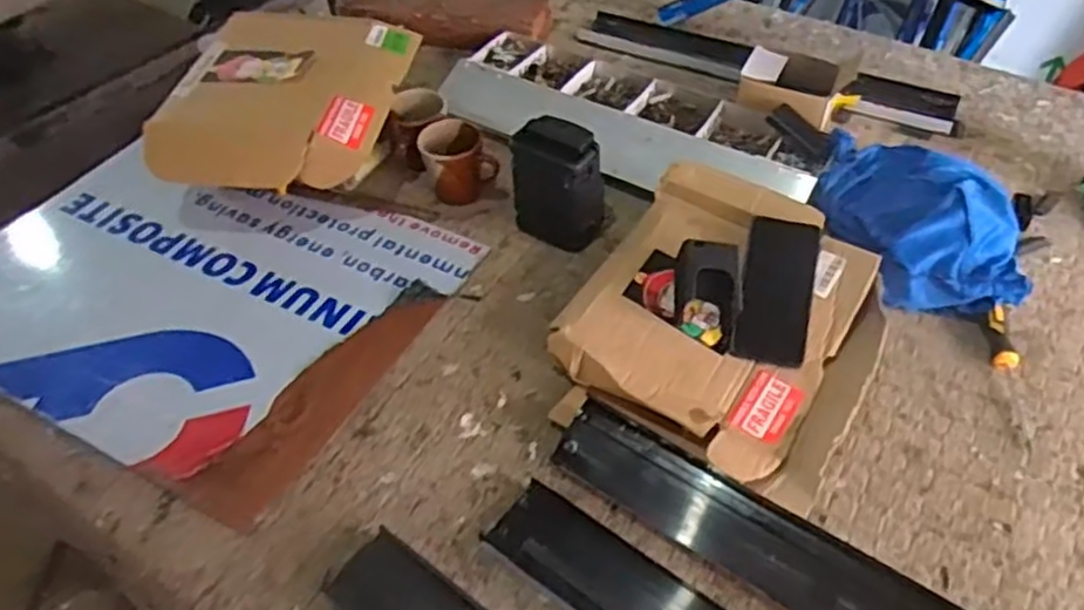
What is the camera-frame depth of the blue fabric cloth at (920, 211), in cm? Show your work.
Edge pixels: (809, 202), (1013, 202)
True size parallel to the image plane ~ 24.3 cm
Size in the image = 1013 - 809 = 204 px
Focal length ~ 790 px
Depth = focal length * true size / size in the image = 790 * 24.3 / 204 = 94.1 cm
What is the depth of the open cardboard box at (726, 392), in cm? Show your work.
Edge pixels: (598, 265), (853, 420)
True size parallel to the image plane ~ 31.5 cm
Size in the image = sqrt((853 - 598)**2 + (420 - 265)**2) = 298 px
Depth = focal length * true size / size in the image = 790 * 31.5 / 298 = 83.5 cm
